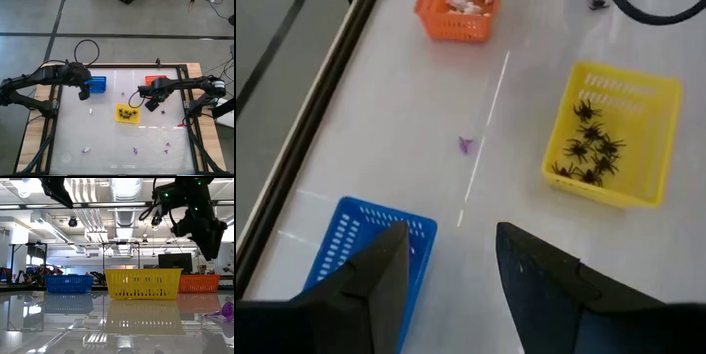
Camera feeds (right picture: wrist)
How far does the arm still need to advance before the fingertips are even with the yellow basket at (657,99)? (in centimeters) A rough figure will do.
Roughly 27 cm.
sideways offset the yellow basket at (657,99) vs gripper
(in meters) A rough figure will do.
Right 0.25 m.
